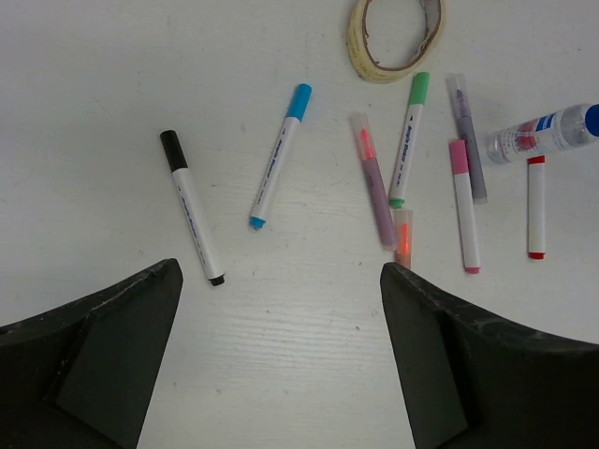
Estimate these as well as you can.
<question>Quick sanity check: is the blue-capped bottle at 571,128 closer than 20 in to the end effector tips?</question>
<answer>yes</answer>
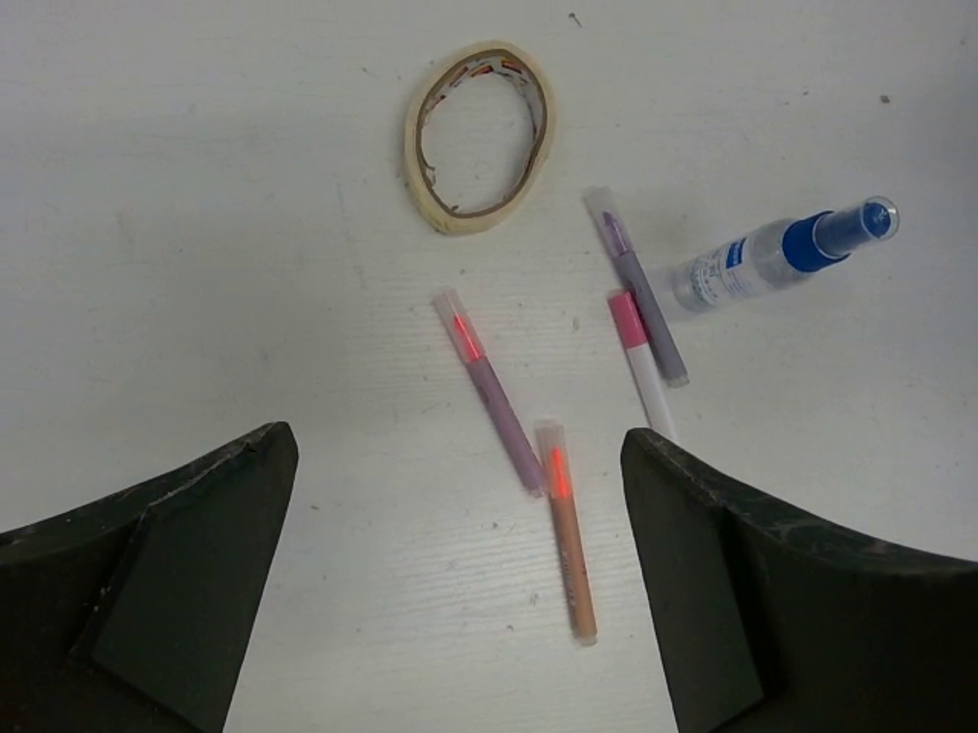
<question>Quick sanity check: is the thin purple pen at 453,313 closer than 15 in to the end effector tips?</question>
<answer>yes</answer>
